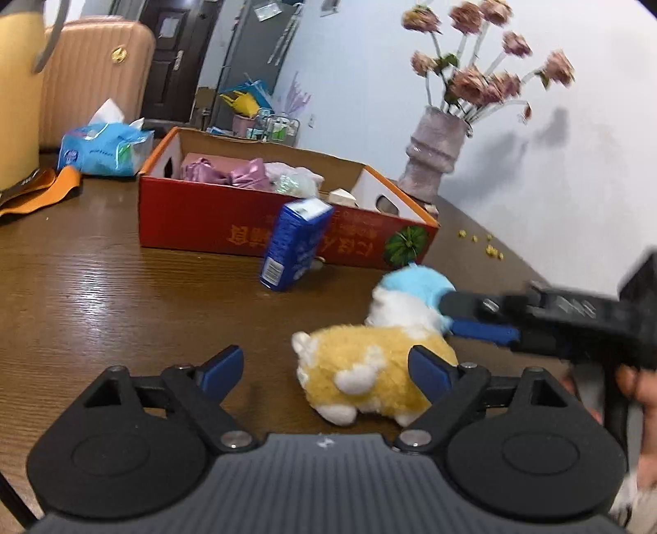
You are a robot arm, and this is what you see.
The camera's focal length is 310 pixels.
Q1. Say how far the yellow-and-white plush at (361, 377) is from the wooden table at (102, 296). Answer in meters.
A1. Approx. 0.196 m

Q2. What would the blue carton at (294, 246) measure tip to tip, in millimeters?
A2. Approx. 87 mm

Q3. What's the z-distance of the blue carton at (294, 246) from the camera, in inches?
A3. Approx. 9.6 in

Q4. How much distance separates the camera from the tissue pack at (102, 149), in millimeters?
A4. Approx. 309 mm

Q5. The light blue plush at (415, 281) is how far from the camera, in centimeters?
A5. Approx. 29.3 cm

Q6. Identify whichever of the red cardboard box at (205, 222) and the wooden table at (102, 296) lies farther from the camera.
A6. The red cardboard box

